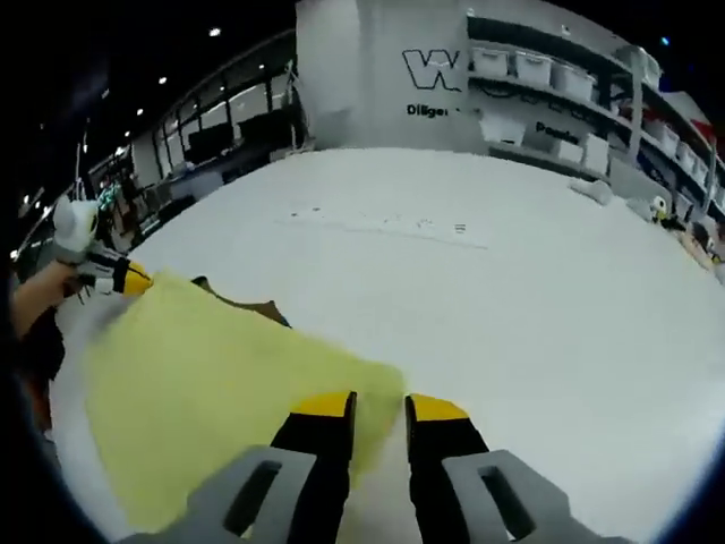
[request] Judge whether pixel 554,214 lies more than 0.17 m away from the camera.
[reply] Yes
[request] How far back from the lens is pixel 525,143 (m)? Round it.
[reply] 1.7 m.
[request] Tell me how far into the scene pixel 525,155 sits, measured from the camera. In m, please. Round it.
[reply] Maybe 1.6 m.
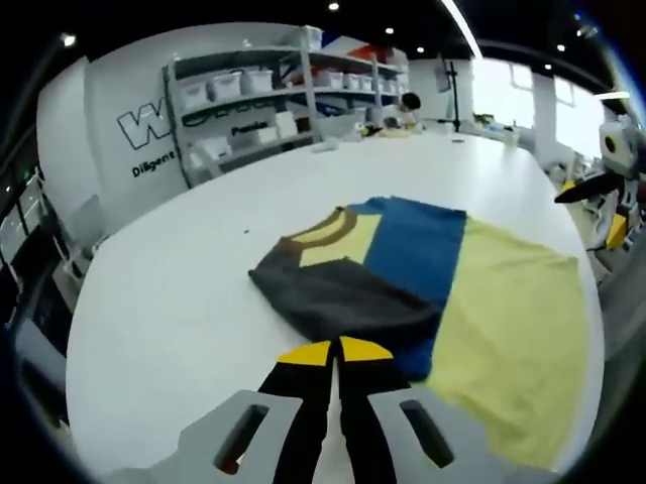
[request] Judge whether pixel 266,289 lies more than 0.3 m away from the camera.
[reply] No
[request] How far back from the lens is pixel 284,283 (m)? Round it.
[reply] 0.2 m.
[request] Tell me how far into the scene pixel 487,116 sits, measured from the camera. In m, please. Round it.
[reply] Maybe 2.4 m.
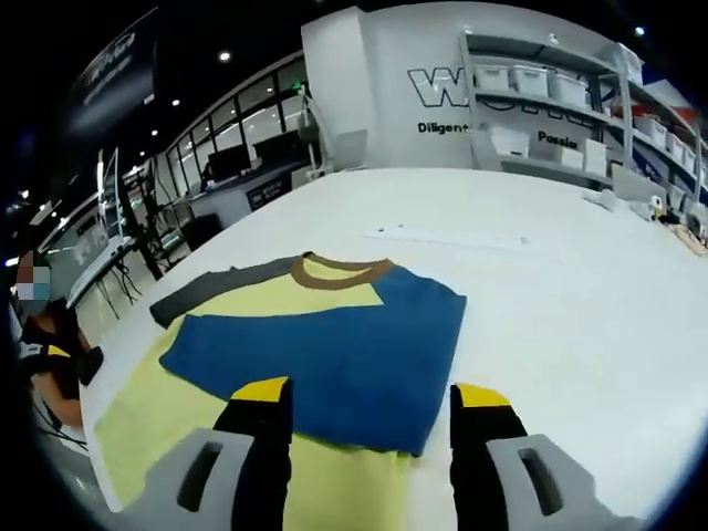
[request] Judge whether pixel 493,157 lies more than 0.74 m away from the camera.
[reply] Yes
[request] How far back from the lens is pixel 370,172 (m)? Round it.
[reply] 0.9 m.
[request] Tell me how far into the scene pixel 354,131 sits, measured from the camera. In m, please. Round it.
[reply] Maybe 2.0 m.
